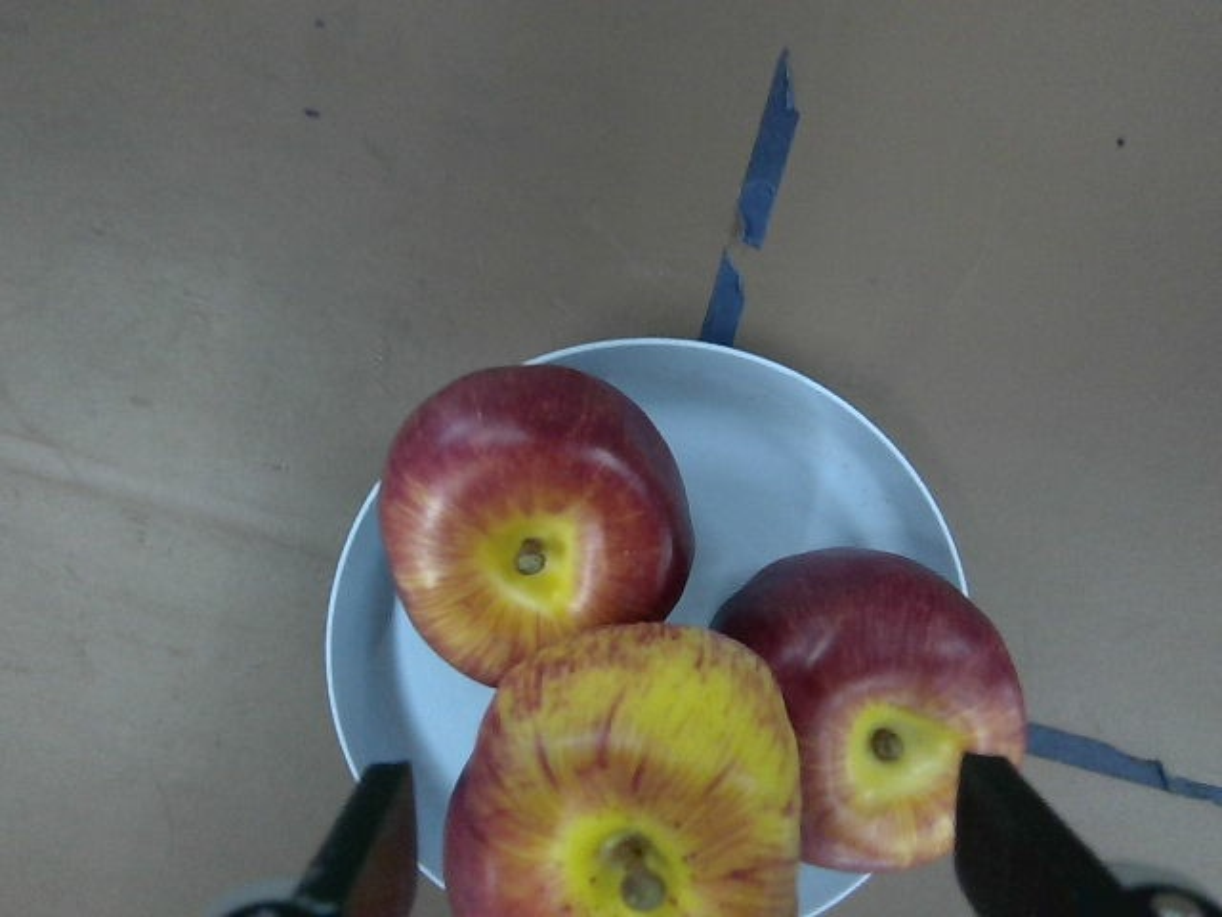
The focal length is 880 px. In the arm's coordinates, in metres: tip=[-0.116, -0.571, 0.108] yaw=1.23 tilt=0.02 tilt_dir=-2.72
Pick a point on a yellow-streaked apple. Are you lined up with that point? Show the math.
Yellow-streaked apple: pixel (625, 788)
Going straight down, the gripper lands at: (682, 784)
Error right in the picture ≈ -0.011 m
Error up in the picture ≈ 0.006 m
Picture right, in the arm's axes = (cos(yaw), sin(yaw)) = (cos(1.23), sin(1.23)) = (0.334, 0.942)
Picture up, in the arm's axes = (-sin(yaw), cos(yaw)) = (-0.942, 0.334)
Move = error right × picture right + error up × picture up = -0.011 × (0.334, 0.942) + 0.006 × (-0.942, 0.334) = (-0.009, -0.008) m
Goal = tip + move = (-0.116, -0.571) + (-0.009, -0.008) = (-0.125, -0.579) m
Distance to move = √((-0.009)² + (-0.008)²) = 0.012 m
Lined up (within 0.02 m)? 0.012 < 0.02, so yes
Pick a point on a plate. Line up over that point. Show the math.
Plate: pixel (787, 469)
Going straight down, the gripper lands at: (682, 784)
Error right in the picture ≈ 0.036 m
Error up in the picture ≈ 0.048 m
Picture right, in the arm's axes = (cos(yaw), sin(yaw)) = (cos(1.23), sin(1.23)) = (0.334, 0.942)
Picture up, in the arm's axes = (-sin(yaw), cos(yaw)) = (-0.942, 0.334)
Move = error right × picture right + error up × picture up = 0.036 × (0.334, 0.942) + 0.048 × (-0.942, 0.334) = (-0.033, 0.050) m
Goal = tip + move = (-0.116, -0.571) + (-0.033, 0.050) = (-0.149, -0.521) m
Distance to move = √((-0.033)² + 0.050²) = 0.060 m
Lined up already (within 0.02 m)? 0.060 ≥ 0.02, so no
